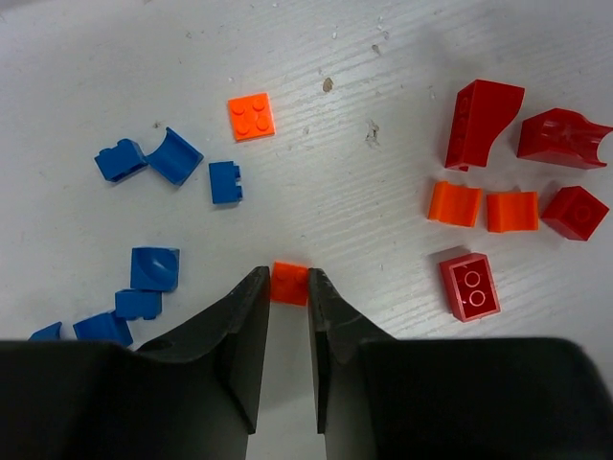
Estimate the true distance between point <585, 136> and point <253, 120>. Round it. Tell me briefly.
=> About 5 in.
Estimate the true distance between point <301, 62> and point <580, 22>. Round it. Tell me briefly.
=> About 5 in.
Estimate the true distance between point <592, 44> and point <240, 326>. Round it. Tell me briefly.
=> About 7 in.
Which one is closer to the lens, point <43, 263> or point <240, 326>, in this image? Tell me briefly.
=> Looks like point <240, 326>.
Estimate depth: point <585, 136>. Round it. Tell me briefly.
=> Estimated at 6 in.
Point <253, 120>: more than 4 in from the lens or not? Answer yes or no.
=> yes
